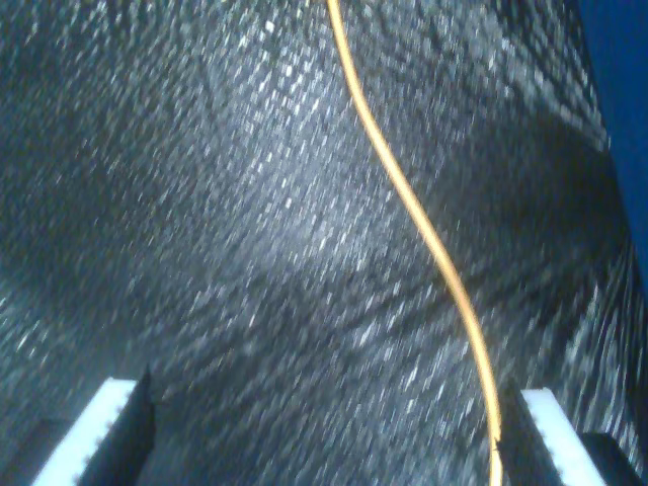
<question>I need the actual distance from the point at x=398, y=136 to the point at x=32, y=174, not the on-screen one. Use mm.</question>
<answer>Approximately 232 mm.</answer>
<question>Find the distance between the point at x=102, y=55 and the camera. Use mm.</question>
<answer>Roughly 403 mm from the viewpoint.</answer>
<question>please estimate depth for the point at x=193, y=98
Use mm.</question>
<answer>Maybe 399 mm.</answer>
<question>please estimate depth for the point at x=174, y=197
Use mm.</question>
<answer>Roughly 388 mm.</answer>
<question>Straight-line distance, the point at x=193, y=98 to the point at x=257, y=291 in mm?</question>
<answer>Estimated: 132 mm.</answer>
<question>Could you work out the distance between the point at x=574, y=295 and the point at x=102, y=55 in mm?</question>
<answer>Around 334 mm, point to point.</answer>
